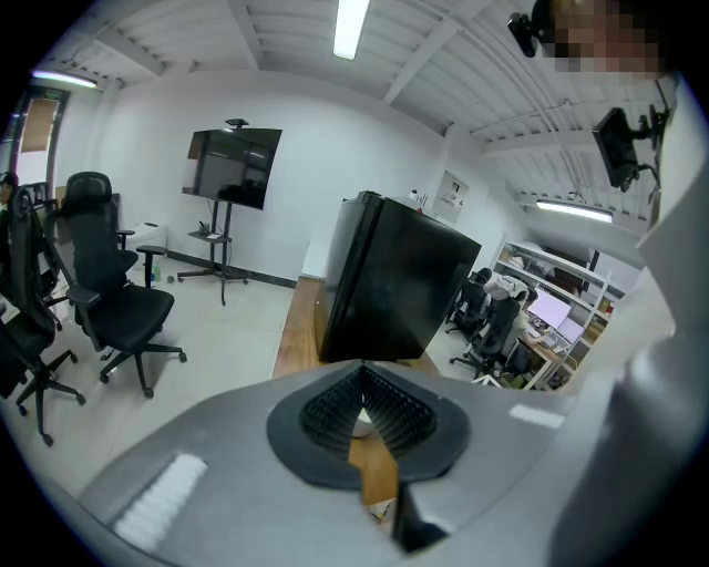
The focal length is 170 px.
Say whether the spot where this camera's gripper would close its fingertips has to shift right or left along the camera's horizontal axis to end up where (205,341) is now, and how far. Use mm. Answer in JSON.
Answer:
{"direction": "left", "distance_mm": 1194}

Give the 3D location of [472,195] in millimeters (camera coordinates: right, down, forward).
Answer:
(1662, -1217, 1969)

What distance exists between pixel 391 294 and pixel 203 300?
191.1 centimetres

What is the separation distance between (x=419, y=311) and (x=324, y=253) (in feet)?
4.09

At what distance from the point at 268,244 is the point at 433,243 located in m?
2.06

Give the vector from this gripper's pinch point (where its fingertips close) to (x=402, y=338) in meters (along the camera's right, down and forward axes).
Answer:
(0.140, 0.133, 0.400)

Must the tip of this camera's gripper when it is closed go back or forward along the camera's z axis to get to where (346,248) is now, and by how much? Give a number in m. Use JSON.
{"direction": "forward", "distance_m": 0.290}

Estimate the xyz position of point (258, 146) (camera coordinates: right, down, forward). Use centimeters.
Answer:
(-82.5, -113.2, 107.5)

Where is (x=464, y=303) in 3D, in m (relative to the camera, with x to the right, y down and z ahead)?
(1.699, 0.373, 2.352)

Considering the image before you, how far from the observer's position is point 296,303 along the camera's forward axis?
2.345 feet

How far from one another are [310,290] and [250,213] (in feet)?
5.29

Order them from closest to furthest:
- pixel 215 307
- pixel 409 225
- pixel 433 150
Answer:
pixel 409 225 < pixel 215 307 < pixel 433 150

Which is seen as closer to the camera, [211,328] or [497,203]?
[211,328]

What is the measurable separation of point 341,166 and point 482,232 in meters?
2.48

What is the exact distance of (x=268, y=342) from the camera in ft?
4.26

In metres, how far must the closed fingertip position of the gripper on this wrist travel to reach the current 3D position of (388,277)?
0.30

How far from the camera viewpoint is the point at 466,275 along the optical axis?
464 mm

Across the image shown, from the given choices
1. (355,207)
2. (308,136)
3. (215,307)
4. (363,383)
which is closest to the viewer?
(363,383)

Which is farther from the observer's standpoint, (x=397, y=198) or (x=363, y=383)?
(x=397, y=198)

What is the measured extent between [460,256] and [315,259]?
1.06 m

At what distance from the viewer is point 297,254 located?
206.7 centimetres

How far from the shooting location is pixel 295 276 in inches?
85.84

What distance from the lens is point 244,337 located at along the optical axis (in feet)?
4.06

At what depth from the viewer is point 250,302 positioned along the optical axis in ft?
5.44

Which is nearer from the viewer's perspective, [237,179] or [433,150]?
[237,179]

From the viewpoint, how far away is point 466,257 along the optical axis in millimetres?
434

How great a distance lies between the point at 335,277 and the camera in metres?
0.45
